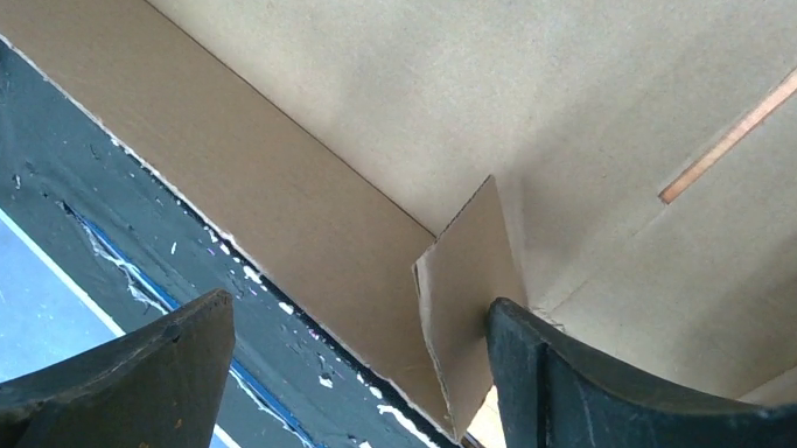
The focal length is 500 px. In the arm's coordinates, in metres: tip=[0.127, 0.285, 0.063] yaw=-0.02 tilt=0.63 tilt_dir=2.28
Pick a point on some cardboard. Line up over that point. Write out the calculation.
Cardboard: at (468, 274)
Where the gripper would land: (396, 265)
Error right in the picture ~ 0.029 m
Error up in the picture ~ 0.009 m
Picture right, in the arm's axes = (cos(yaw), sin(yaw)) = (cos(-0.02), sin(-0.02)) = (1.000, -0.020)
Picture up, in the arm's axes = (-sin(yaw), cos(yaw)) = (0.020, 1.000)
Move = error right * picture right + error up * picture up = 0.029 * (1.000, -0.020) + 0.009 * (0.020, 1.000) = (0.029, 0.008) m
Goal = tip + move = (0.127, 0.285) + (0.029, 0.008) = (0.156, 0.293) m
Distance to move = sqrt(0.029**2 + 0.008**2) = 0.030 m
Lined up to begin with (within 0.02 m)? 0.030 >= 0.02, so no
